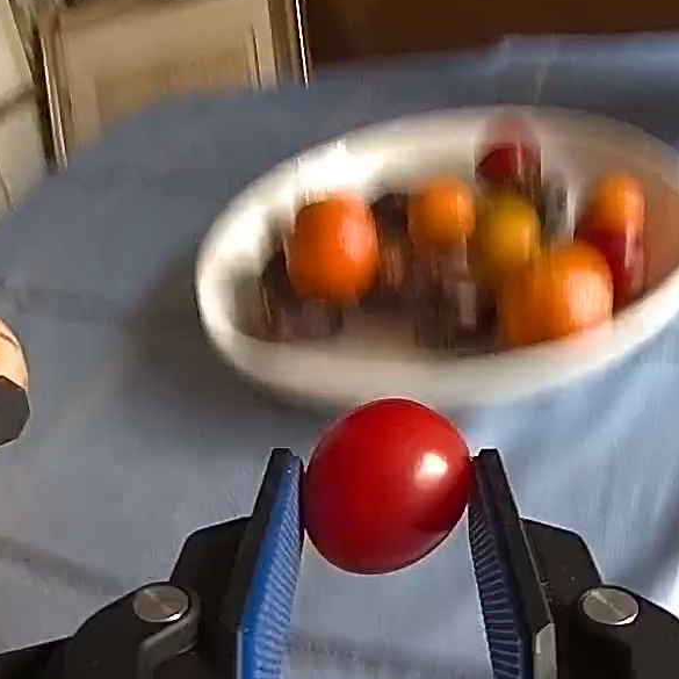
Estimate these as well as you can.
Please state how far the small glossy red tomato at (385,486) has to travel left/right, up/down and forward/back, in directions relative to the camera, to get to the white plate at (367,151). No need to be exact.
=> 0.01 meters left / 0.12 meters up / 0.34 meters forward.
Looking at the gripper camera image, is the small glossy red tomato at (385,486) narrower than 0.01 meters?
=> No.
